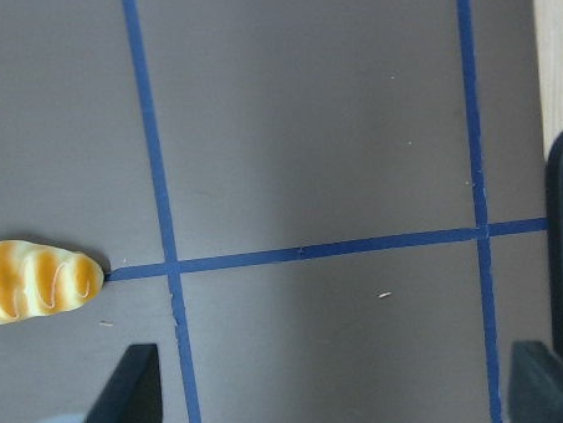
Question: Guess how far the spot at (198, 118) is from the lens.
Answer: 43.0 centimetres from the camera.

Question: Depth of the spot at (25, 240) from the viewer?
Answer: Around 43.8 centimetres.

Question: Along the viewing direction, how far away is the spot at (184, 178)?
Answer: 43.7 centimetres or so.

